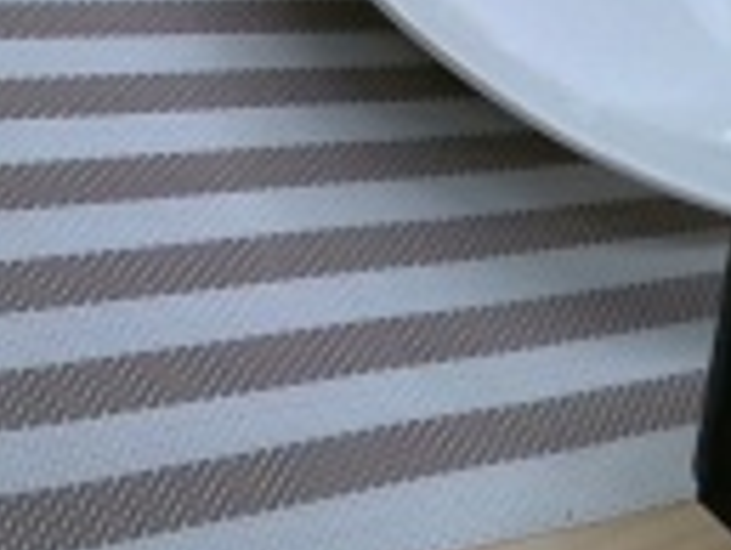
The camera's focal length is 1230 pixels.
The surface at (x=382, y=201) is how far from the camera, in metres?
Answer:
about 0.278 m
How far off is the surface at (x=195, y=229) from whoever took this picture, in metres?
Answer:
about 0.248 m
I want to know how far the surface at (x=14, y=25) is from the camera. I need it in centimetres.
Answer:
about 25.8 cm
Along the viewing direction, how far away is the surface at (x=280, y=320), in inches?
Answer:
about 9.6 in
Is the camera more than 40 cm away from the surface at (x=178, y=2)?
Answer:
no
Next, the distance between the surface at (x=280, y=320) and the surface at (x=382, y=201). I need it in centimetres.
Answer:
about 4.6 cm
